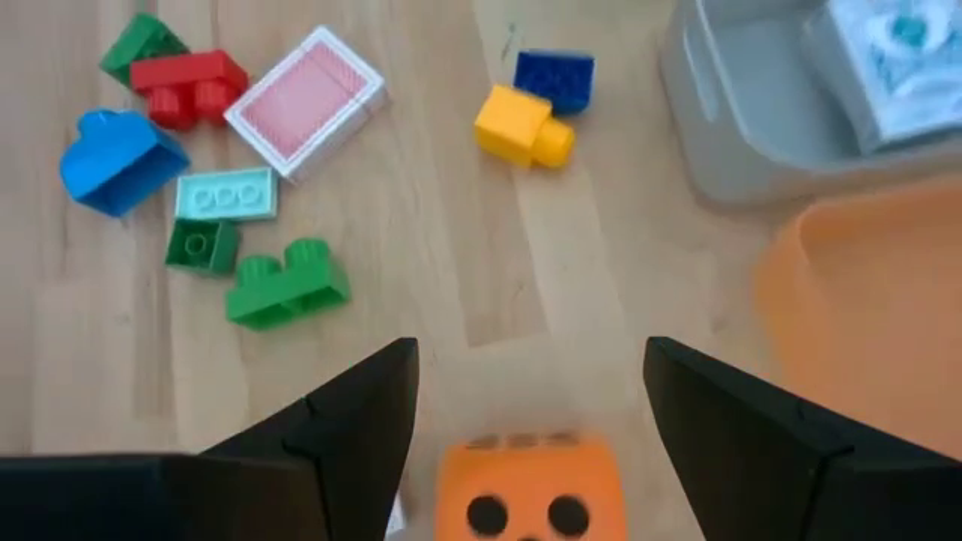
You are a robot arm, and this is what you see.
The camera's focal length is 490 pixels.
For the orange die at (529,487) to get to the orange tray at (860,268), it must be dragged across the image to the right.
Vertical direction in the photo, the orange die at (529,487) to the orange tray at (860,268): up.
